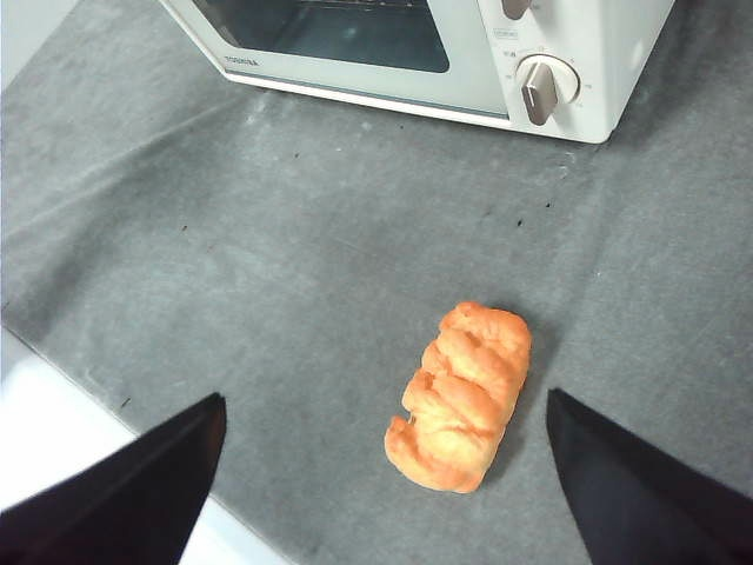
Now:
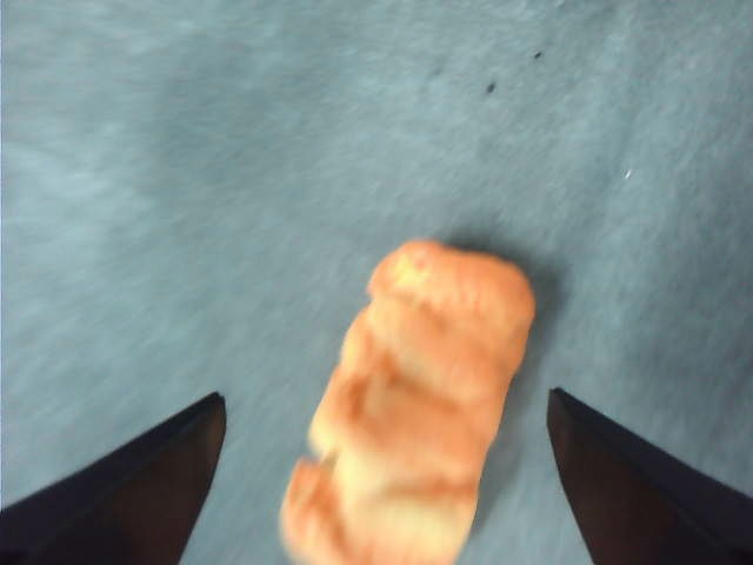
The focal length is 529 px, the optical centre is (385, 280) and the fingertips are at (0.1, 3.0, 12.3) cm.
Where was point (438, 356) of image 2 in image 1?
[474, 359]
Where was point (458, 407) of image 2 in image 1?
[483, 387]
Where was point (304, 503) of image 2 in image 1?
[396, 435]
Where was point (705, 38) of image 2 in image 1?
[648, 198]
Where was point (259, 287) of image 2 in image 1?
[376, 332]
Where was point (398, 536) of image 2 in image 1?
[446, 450]
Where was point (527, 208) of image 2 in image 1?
[537, 291]
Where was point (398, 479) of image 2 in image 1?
[448, 423]
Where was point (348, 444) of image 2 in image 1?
[422, 404]
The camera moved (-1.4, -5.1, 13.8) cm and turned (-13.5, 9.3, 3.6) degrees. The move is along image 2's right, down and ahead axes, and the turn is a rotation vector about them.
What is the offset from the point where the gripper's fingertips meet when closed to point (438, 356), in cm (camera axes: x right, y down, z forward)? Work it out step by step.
Same point in image 1: (474, 359)
Lens distortion: small
With the camera's turn undone = (474, 359) rotated by (13.5, -9.3, -3.6) degrees = (387, 230)
Shift in y = 230 - 356 = -126 px
Pixels from centre = 230 - 280 = -50 px
Depth = (focal length * move down - pixels from centre * move ahead) / shift = (529 * (-5.1) - (-50) * 13.8) / (-126) = (-2697.9 - (-690)) / (-126) = -2007.9 / (-126) = 15.9 cm
Right of the camera = (x - centre x) * depth / focal length = (438 - 385) * 15.9 / 529 = 1.6 cm
Down from the camera = (y - centre y) * depth / focal length = (356 - 280) * 15.9 / 529 = 2.3 cm
Offset = (right, down, depth) - fingertips = (1.6, 2.3, 15.9) - (0.1, 3.0, 12.3) = (1.5, -0.7, 3.6) cm
Between the fingers? no
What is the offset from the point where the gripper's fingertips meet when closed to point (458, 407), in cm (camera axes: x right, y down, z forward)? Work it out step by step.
Same point in image 1: (483, 387)
Lens distortion: small
With the camera's turn undone = (483, 387) rotated by (13.5, -9.3, -3.6) degrees = (397, 257)
Shift in y = 257 - 407 = -150 px
Pixels from centre = 257 - 280 = -23 px
Depth = (focal length * move down - pixels from centre * move ahead) / shift = (529 * (-5.1) - (-23) * 13.8) / (-150) = (-2697.9 - (-317.4)) / (-150) = -2380.5 / (-150) = 15.9 cm
Right of the camera = (x - centre x) * depth / focal length = (458 - 385) * 15.9 / 529 = 2.2 cm
Down from the camera = (y - centre y) * depth / focal length = (407 - 280) * 15.9 / 529 = 3.8 cm
Offset = (right, down, depth) - fingertips = (2.2, 3.8, 15.9) - (0.1, 3.0, 12.3) = (2.1, 0.8, 3.6) cm
Between the fingers? no
